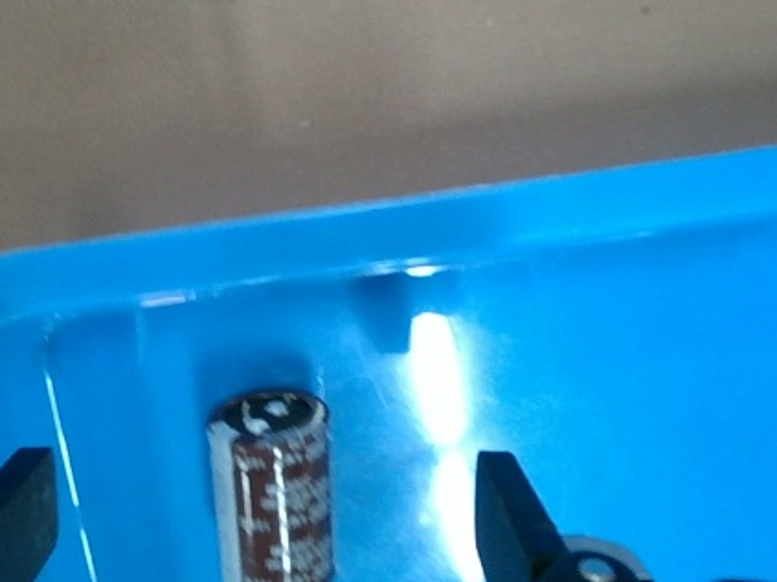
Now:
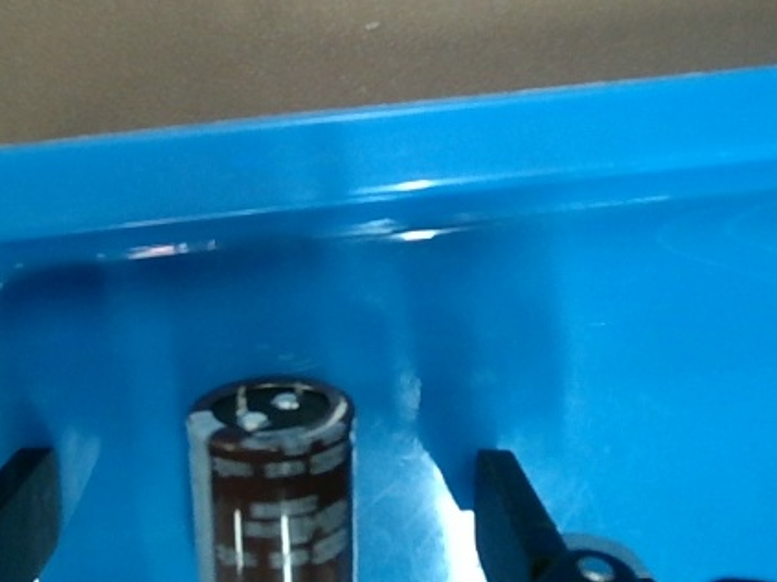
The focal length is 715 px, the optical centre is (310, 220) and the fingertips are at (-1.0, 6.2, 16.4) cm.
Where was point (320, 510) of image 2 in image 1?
[313, 486]
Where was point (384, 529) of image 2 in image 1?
[350, 499]
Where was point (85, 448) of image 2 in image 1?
[123, 449]
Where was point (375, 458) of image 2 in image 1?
[344, 446]
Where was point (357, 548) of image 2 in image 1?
[334, 512]
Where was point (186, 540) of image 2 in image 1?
[207, 514]
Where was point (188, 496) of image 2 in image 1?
[208, 482]
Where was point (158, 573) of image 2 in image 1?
[184, 539]
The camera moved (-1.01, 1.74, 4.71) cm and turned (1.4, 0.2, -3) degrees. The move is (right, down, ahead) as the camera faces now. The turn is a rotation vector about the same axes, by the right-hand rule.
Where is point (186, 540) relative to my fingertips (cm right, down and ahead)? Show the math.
Same point in image 1: (207, 514)
Lens distortion: small, but the parallax is too slight for a reliable depth
Estimated depth ≈ 14.9 cm
Right of the camera = (x - centre x) * depth / focal length = (186 - 310) * 14.9 / 715 = -2.6 cm
Down from the camera = (y - centre y) * depth / focal length = (540 - 220) * 14.9 / 715 = 6.7 cm
From the fingertips = (right, down, depth) - fingertips = (-2.6, 6.7, 14.9) - (-1.0, 6.2, 16.4) = (-1.6, 0.5, -1.5) cm
Is that point where the fingertips would close? yes
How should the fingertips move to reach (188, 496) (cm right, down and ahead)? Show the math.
Same point in image 1: (208, 482)
Lens distortion: small
Corrected for the turn = (208, 482) rotated by (-1.4, -0.2, 3) degrees = (190, 496)
Parallax in x = 190 - 188 = 2 px, too small to triangulate
Estimated depth ≈ 14.7 cm
Right of the camera = (x - centre x) * depth / focal length = (188 - 310) * 14.7 / 715 = -2.5 cm
Down from the camera = (y - centre y) * depth / focal length = (496 - 220) * 14.7 / 715 = 5.7 cm
From the fingertips = (right, down, depth) - fingertips = (-2.5, 5.7, 14.7) - (-1.0, 6.2, 16.4) = (-1.5, -0.5, -1.7) cm
Is that point where the fingertips would close? yes
